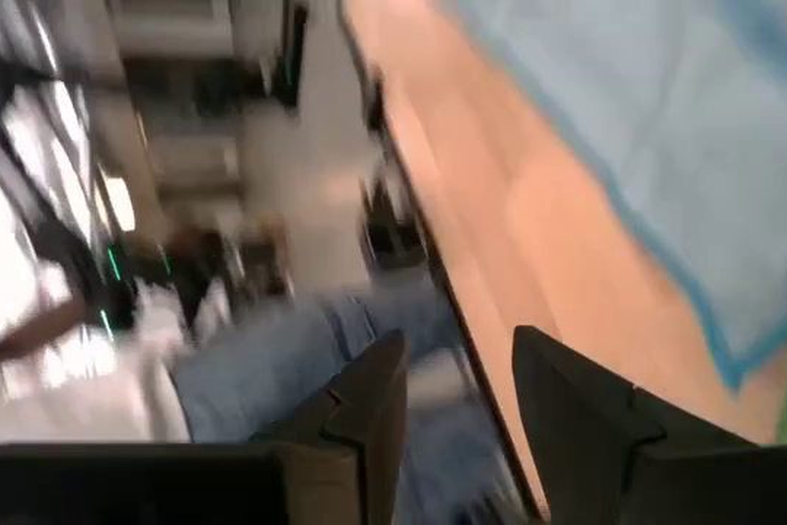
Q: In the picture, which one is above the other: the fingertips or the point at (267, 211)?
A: The point at (267, 211).
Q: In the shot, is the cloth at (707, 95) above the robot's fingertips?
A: Yes.
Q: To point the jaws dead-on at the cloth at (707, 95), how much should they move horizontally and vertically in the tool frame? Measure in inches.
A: 3.5 inches to the right, 2.1 inches up.
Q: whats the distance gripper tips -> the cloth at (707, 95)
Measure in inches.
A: About 5.0 inches.
